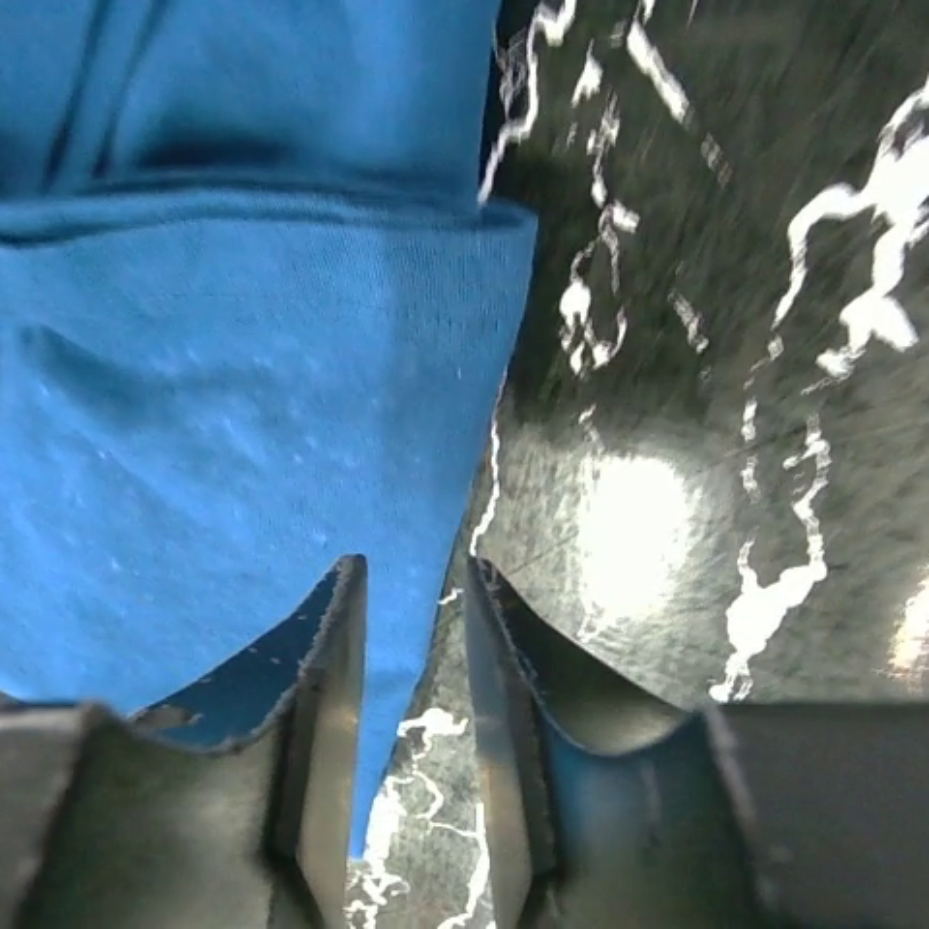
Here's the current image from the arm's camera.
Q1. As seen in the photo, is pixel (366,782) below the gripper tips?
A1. Yes.

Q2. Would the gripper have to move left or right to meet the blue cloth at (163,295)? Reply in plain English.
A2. Relative to the gripper, the blue cloth at (163,295) is on the left.

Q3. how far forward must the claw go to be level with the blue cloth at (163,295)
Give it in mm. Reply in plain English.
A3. Ignoring sideways offset, the blue cloth at (163,295) is ahead of the fingertips along the gripper's pointing direction by 43mm.

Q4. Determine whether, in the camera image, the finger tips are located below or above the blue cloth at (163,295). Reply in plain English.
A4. The finger tips appear below the blue cloth at (163,295) in the camera image.

